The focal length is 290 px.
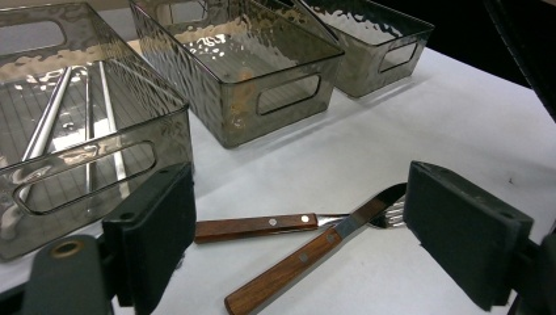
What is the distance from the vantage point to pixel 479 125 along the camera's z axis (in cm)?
37.6

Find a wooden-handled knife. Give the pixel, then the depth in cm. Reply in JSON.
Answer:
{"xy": [308, 256], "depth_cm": 20.8}

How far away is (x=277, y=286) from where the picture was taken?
192mm

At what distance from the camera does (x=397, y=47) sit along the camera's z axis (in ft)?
1.219

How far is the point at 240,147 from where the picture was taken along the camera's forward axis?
0.298m

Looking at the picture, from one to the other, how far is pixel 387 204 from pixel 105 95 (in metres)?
0.332

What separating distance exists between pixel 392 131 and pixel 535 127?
0.216 meters

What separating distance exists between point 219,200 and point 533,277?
0.707 ft

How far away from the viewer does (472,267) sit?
0.072 m

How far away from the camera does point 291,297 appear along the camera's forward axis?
19.6 cm

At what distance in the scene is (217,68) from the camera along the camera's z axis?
40.6 cm

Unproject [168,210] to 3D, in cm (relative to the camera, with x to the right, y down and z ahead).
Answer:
(-3.0, 1.4, 7.7)

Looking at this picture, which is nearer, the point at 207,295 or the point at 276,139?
the point at 207,295

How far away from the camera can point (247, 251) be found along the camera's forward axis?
0.711ft

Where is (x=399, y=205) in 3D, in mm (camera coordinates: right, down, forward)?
(112, 44, 262)

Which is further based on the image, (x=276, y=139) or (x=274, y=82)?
(x=276, y=139)

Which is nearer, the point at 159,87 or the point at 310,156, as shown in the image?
the point at 159,87

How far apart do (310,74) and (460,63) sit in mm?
379
